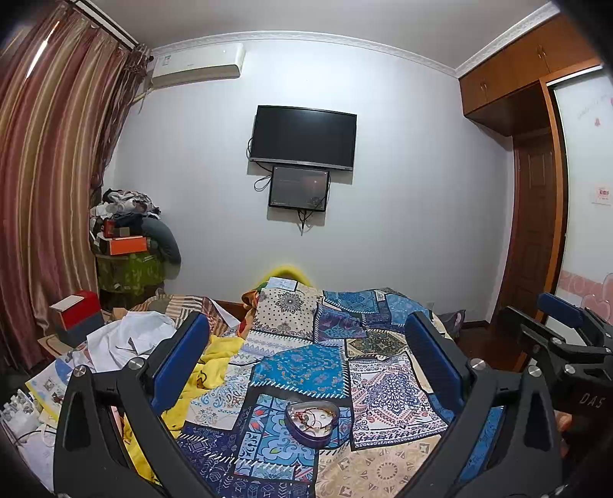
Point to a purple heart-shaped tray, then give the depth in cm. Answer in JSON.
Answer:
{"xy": [292, 425], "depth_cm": 31.4}

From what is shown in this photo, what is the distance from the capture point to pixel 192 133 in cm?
155.6

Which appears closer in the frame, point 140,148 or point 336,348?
point 336,348

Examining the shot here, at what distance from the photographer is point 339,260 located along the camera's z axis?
1751 millimetres

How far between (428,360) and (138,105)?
99.73 inches

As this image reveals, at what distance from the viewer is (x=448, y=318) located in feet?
5.353

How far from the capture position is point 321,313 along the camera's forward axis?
0.888m

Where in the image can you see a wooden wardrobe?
[536, 191]

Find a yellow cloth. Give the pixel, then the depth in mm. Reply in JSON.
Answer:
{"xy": [207, 367], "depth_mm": 525}

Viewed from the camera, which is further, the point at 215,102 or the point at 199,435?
the point at 215,102

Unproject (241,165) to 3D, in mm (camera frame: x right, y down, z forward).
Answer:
(-479, -598, 1616)

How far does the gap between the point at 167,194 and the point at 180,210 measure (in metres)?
0.188

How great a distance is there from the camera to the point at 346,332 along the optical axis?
2.747 feet

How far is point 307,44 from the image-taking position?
1.460 m

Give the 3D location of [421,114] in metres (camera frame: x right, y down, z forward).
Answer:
(0.967, -1.121, 1.589)

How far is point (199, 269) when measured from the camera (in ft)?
5.637

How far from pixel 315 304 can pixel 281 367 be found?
1.424ft

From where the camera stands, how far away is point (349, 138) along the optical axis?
154.5 centimetres

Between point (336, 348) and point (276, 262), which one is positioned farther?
point (276, 262)

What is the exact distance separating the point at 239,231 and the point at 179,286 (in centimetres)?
71.5

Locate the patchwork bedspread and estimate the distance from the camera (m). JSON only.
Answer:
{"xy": [302, 367], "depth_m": 0.520}
